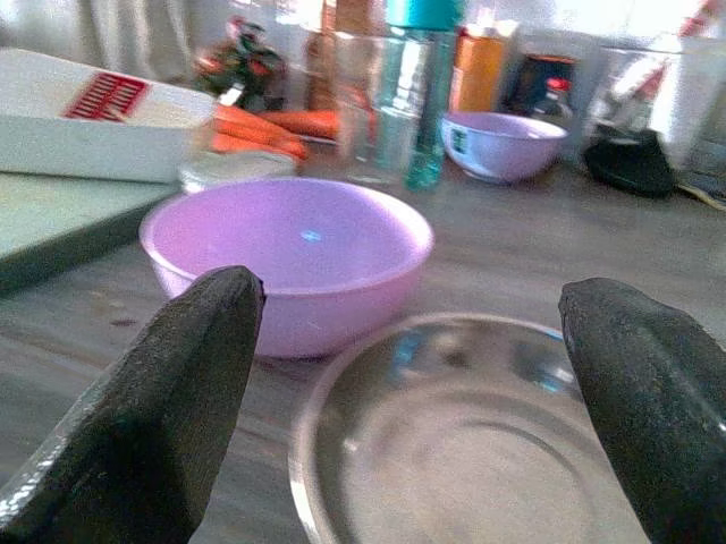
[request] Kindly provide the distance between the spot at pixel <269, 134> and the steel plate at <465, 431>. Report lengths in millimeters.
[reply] 405 mm
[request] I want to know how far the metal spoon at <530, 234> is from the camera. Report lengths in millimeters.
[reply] not in frame
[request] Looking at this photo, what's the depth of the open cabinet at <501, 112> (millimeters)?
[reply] no open cabinet in view
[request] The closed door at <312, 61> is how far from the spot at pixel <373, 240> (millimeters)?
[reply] can't see any closed door
